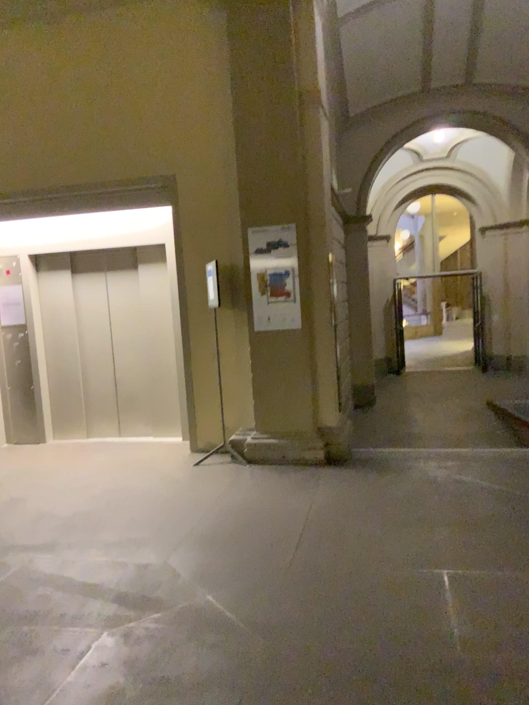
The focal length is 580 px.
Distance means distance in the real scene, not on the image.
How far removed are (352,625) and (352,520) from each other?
1162 mm

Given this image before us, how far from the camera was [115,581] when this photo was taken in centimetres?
305

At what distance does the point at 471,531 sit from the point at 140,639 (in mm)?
1936

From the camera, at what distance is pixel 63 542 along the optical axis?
141 inches

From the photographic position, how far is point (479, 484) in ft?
13.5

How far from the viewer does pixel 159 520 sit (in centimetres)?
385

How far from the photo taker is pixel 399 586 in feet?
9.20

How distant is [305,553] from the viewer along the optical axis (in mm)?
3223

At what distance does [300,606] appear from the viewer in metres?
2.69

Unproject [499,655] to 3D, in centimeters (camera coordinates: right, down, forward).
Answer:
(91, 120, 226)

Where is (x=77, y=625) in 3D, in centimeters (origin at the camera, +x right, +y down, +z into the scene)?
(-85, 127, 266)

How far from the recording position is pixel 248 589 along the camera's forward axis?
2.87 metres

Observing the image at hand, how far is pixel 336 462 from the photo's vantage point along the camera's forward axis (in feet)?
16.1

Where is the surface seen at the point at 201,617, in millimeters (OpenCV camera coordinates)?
(-282, 1235, 2654)
